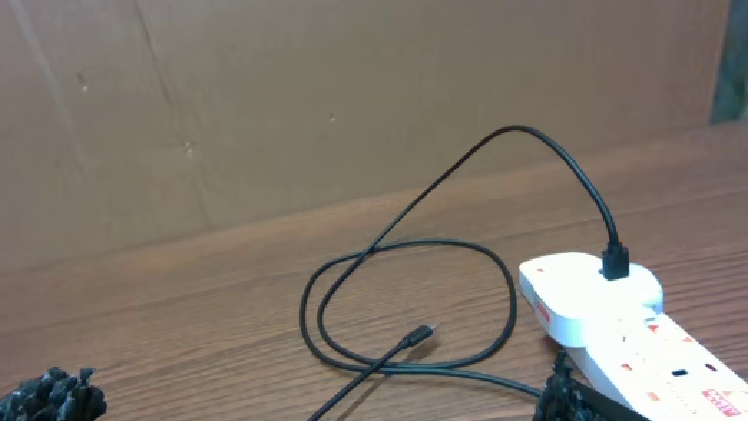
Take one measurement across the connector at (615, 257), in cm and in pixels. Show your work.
Physical span ≈ 2.3 cm
Opposite edges: (615, 242), (615, 278)
Apparent span = 278 − 242 = 36 px
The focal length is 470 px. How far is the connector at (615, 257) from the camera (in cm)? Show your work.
Distance = focal length × physical span ÷ apparent span = 470 × 2.3 ÷ 36 = 30.0 cm
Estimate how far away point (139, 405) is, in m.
0.369
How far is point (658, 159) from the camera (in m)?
0.535
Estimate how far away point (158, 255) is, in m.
0.615
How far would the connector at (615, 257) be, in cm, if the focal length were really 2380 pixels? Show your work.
Distance = focal length × physical span ÷ apparent span = 2380 × 2.3 ÷ 36 = 152.1 cm
